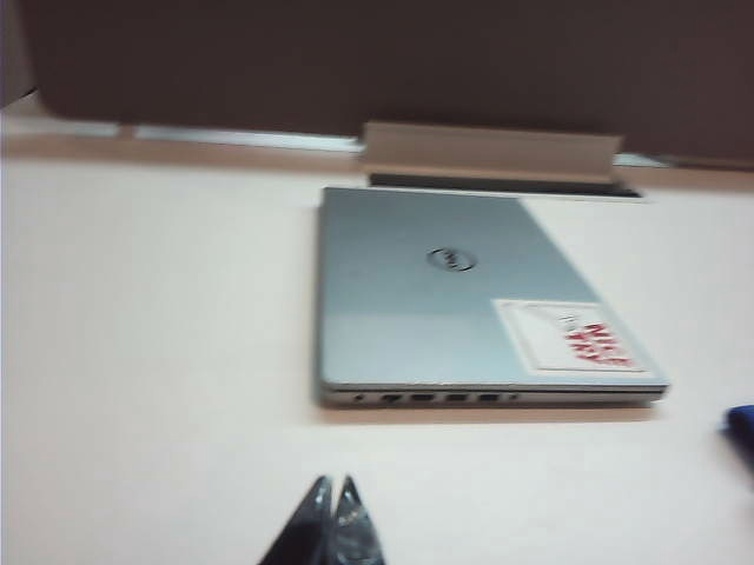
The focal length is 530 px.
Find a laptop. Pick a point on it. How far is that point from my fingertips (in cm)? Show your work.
Where the fingertips would meet: at (334, 498), depth ~ 9.5 cm
Laptop: at (451, 305), depth ~ 40.5 cm
Ahead = object depth - fingertip depth = 40.5 - 9.5 = 31.0 cm
Right of the fingertips ~ 5.8 cm
Down from the fingertips ~ -2.2 cm
Total distance = sqrt(ahead**2 + right**2 + down**2) = sqrt(31.0**2 + 5.8**2 + (-2.2)**2) = 31.6 cm
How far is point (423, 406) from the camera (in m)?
0.337
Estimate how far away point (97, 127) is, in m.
0.744
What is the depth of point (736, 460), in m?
0.324
